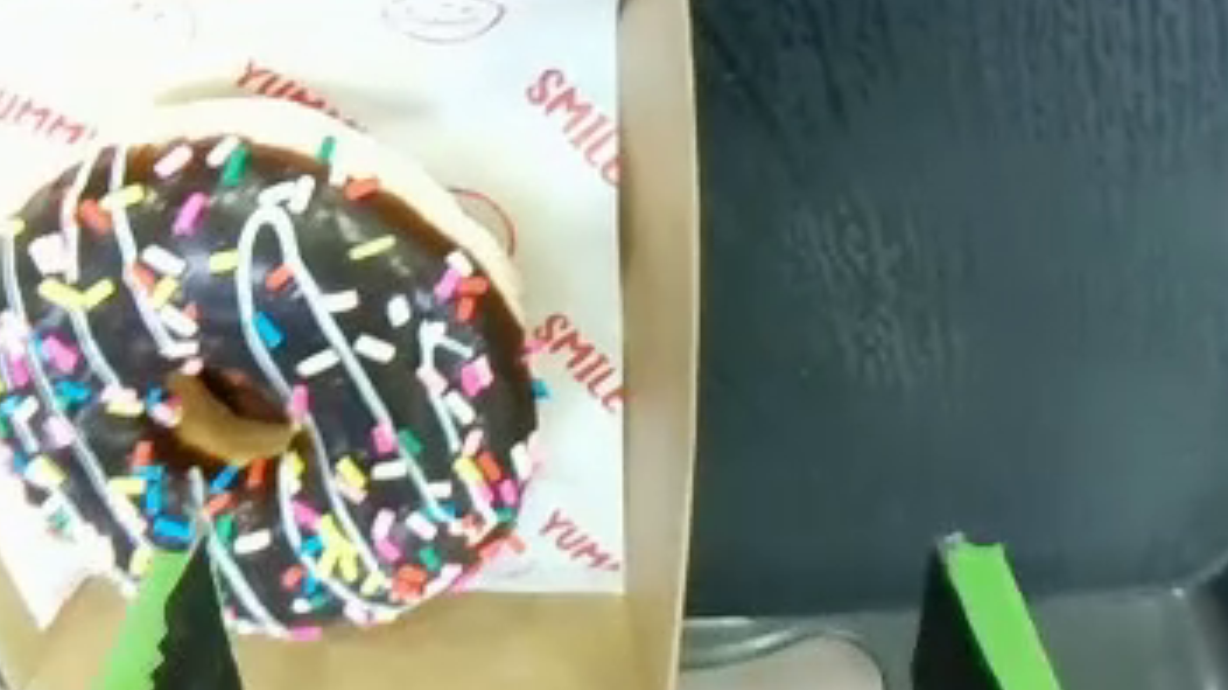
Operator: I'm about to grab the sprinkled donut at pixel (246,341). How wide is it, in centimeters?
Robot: 8.6
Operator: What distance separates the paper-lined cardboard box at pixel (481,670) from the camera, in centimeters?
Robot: 22.3
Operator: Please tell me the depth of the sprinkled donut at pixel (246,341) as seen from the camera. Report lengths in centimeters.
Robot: 17.2
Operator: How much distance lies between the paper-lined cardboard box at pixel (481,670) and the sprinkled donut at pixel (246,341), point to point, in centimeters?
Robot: 8.8
